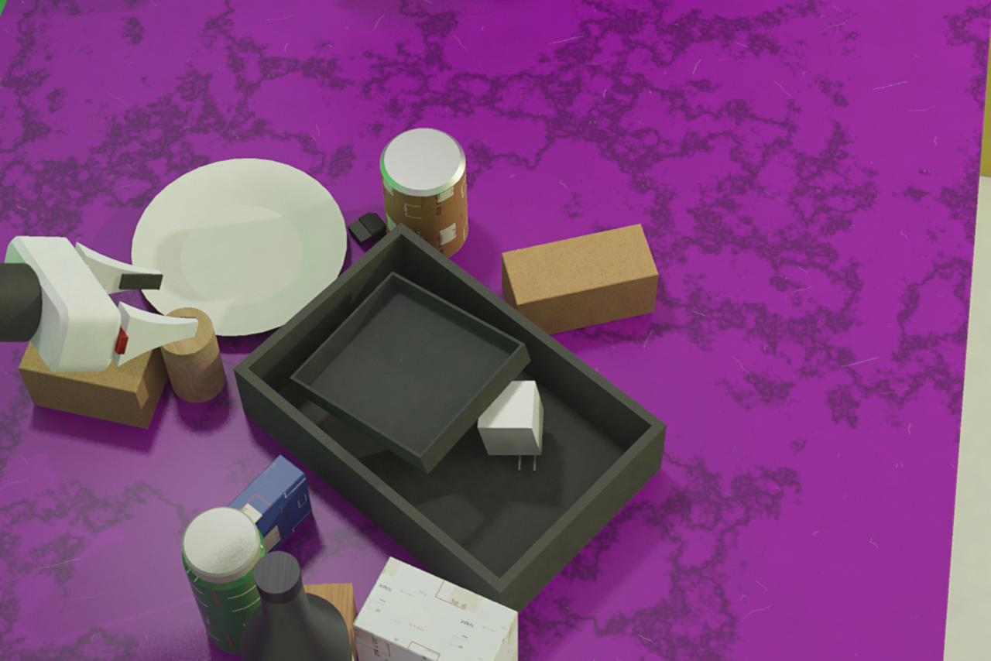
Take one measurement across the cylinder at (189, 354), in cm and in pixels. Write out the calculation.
Physical span ≈ 4.6 cm
Endpoints: (165, 361), (219, 347)
Span in the image = √((219 - 165)² + (361 - 347)²) = 56 px
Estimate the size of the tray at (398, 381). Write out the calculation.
Physical span ≈ 13.8 cm
Endpoints: (356, 429), (463, 310)
Span in the image = √((463 - 356)² + (429 - 310)²) = 160 px
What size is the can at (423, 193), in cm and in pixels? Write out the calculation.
Physical span ≈ 9.9 cm
Endpoints: (421, 128), (425, 241)
Span in the image = √((425 - 421)² + (241 - 128)²) = 113 px
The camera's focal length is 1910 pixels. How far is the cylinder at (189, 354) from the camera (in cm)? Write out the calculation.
Distance = focal length × physical span / span in the image = 1910 × 4.6 / 56 = 156.9 cm
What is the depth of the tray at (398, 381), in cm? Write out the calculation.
Distance = focal length × physical span / span in the image = 1910 × 13.8 / 160 = 164.7 cm
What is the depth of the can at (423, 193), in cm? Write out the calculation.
Distance = focal length × physical span / span in the image = 1910 × 9.9 / 113 = 167.3 cm
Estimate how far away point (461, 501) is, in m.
1.598
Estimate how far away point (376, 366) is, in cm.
160.4
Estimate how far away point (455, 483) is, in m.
1.607
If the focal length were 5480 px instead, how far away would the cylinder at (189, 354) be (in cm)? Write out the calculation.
Distance = focal length × physical span / span in the image = 5480 × 4.6 / 56 = 450.1 cm
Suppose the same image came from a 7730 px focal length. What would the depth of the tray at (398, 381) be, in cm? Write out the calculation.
Distance = focal length × physical span / span in the image = 7730 × 13.8 / 160 = 666.7 cm
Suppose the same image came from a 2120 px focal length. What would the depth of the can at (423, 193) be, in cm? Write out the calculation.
Distance = focal length × physical span / span in the image = 2120 × 9.9 / 113 = 185.7 cm
